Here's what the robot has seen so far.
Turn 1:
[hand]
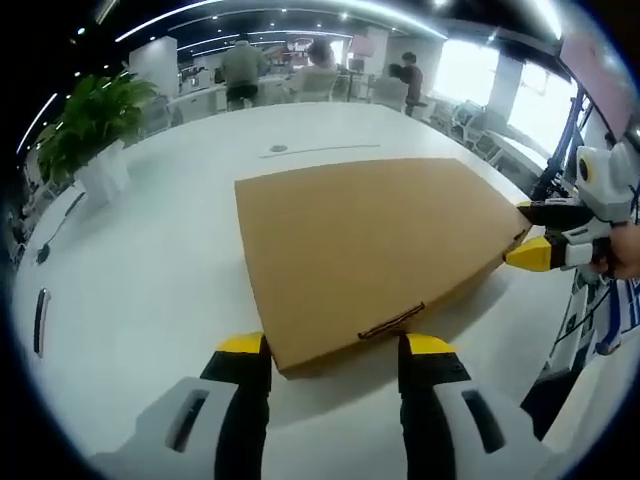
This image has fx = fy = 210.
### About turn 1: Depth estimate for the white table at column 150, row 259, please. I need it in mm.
roughly 208 millimetres

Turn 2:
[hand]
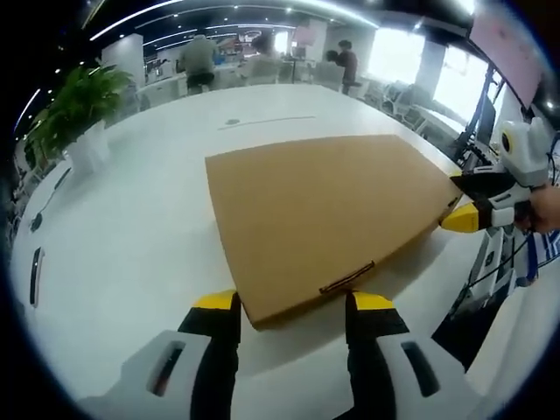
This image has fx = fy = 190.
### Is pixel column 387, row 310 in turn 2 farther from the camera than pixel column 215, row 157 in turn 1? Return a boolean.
false

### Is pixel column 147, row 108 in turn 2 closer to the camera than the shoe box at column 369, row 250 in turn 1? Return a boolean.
false

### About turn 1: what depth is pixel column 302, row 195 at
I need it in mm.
roughly 156 millimetres

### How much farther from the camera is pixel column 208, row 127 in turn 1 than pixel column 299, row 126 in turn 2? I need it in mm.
137 millimetres

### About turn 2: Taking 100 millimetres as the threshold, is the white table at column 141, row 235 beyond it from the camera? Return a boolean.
true

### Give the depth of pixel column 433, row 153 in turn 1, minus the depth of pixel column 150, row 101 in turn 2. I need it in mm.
-1426 millimetres

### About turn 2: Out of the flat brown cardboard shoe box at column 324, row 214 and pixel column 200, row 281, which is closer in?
the flat brown cardboard shoe box at column 324, row 214

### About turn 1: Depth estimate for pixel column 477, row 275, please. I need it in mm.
roughly 128 millimetres

